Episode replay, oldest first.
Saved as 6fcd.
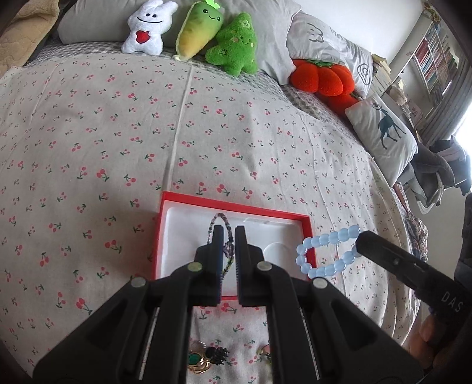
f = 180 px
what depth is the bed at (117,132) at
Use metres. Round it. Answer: 0.21
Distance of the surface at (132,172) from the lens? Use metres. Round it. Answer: 0.20
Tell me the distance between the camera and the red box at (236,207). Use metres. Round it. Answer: 0.19
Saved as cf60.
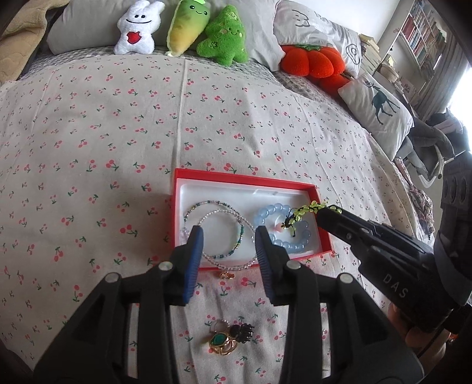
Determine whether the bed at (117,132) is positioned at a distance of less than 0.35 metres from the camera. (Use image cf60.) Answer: Yes
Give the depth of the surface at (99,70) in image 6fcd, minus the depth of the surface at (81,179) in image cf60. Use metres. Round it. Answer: 0.04
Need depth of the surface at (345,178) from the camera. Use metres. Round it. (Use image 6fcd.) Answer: 0.42
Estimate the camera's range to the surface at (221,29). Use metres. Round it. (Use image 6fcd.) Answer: 0.36
